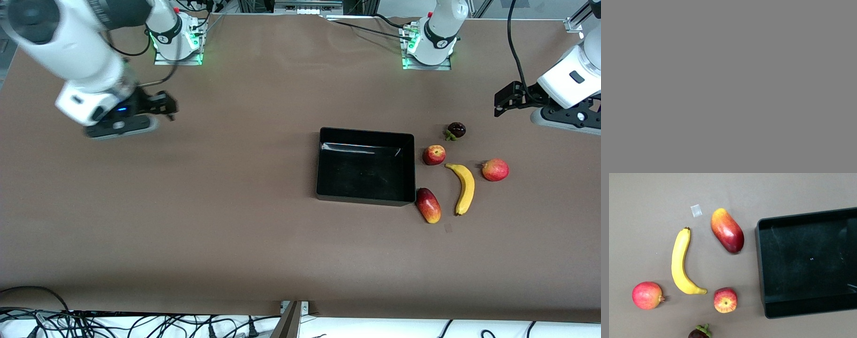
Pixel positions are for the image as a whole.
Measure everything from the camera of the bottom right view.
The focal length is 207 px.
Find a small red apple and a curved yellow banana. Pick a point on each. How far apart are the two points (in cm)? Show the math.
Small red apple: at (725, 300), depth ≈ 53.7 cm
Curved yellow banana: at (682, 261), depth ≈ 55.8 cm
Gap across the image ≈ 15.6 cm
Depth gap = 55.8 - 53.7 = 2.1 cm
Straight-line distance = sqrt(gap across the image^2 + depth gap^2) = sqrt(15.6^2 + 2.1^2) = 15.7 cm
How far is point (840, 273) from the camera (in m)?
0.577
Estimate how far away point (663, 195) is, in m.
0.554
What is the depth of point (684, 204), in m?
0.557
